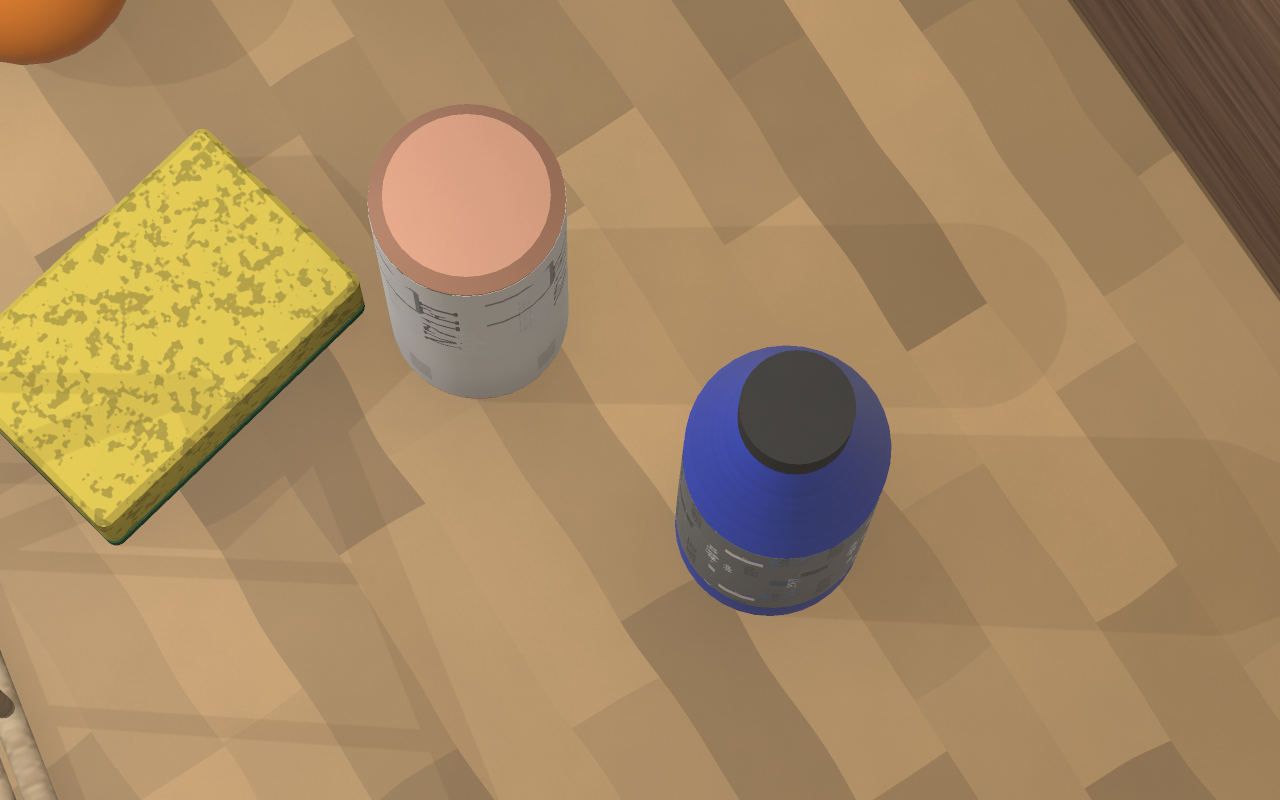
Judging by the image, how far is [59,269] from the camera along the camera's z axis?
1.107 metres

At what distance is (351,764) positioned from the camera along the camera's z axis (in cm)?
110.9

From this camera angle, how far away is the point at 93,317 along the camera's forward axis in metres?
1.104

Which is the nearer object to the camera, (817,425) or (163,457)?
(817,425)

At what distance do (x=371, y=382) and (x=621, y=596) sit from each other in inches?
3.90

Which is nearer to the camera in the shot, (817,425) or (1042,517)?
(817,425)

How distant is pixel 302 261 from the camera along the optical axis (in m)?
1.108

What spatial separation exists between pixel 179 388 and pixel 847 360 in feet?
0.655

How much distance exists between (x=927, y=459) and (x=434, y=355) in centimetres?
15.5

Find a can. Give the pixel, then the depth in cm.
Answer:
(472, 248), 100.5 cm

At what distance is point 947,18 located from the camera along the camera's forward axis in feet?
3.811

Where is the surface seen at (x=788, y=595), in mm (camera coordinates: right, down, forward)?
(43, 56, 1086)

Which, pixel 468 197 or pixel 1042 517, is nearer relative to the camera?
pixel 468 197

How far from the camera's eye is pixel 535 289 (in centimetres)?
102.9

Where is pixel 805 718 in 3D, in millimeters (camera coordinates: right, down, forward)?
(49, 94, 1114)

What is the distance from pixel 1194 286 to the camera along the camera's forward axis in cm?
114.4

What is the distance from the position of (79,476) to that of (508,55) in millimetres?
187

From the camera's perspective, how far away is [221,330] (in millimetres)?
1103
